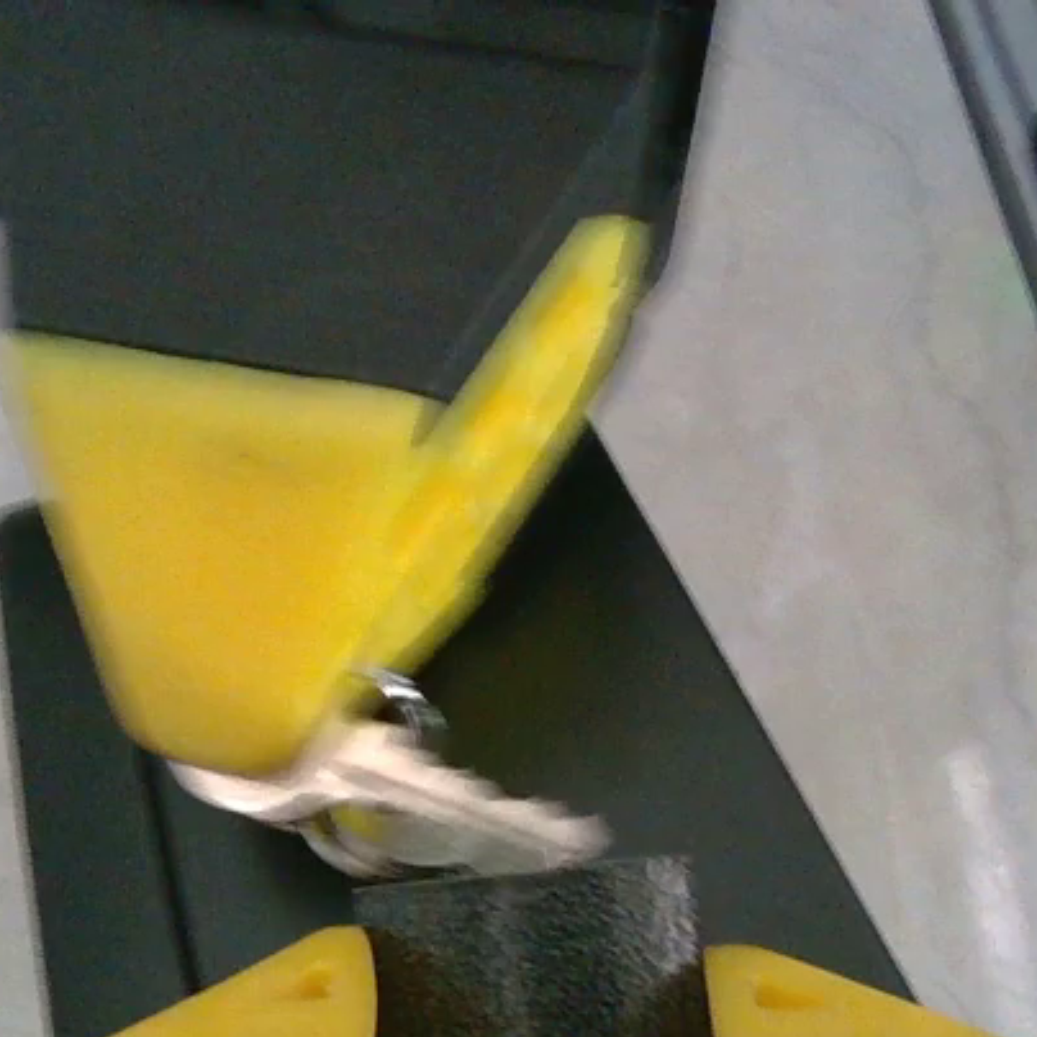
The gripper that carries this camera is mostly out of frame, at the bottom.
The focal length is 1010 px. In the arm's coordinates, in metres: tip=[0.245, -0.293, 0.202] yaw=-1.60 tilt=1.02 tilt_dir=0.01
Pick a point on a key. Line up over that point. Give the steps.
Key: at (445, 820)
Going straight down, the gripper lands at: (551, 1000)
Error right in the picture ≈ -0.009 m
Error up in the picture ≈ 0.014 m
Picture right, in the arm's axes = (cos(yaw), sin(yaw)) = (cos(-1.60), sin(-1.60)) = (-0.029, -1.000)
Picture up, in the arm's axes = (-sin(yaw), cos(yaw)) = (1.000, -0.029)
Move = error right · picture right + error up · picture up = -0.009 · (-0.029, -1.000) + 0.014 · (1.000, -0.029) = (0.014, 0.009) m
New position = tip + move = (0.245, -0.293) + (0.014, 0.009) = (0.259, -0.284) m
Length of the move = √(0.014² + 0.009²) = 0.017 m
Lined up before the move (within 0.02 m)? 0.017 < 0.02, so yes
